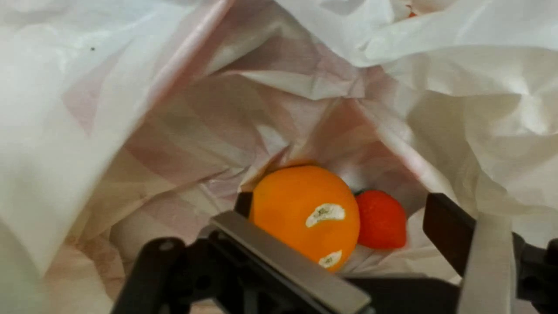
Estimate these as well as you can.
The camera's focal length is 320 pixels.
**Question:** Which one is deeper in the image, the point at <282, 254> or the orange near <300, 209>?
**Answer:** That's the orange near <300, 209>.

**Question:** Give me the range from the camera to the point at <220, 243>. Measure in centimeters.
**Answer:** I'd estimate 10.8 cm.

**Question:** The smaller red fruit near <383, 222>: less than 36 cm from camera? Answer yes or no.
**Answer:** yes

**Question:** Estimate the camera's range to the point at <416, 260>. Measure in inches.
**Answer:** Somewhere near 10.4 in.

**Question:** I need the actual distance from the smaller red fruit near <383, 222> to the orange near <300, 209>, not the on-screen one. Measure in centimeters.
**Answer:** 7.6 cm or so.

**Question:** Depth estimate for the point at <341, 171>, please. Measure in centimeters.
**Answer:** Estimated at 24.6 cm.

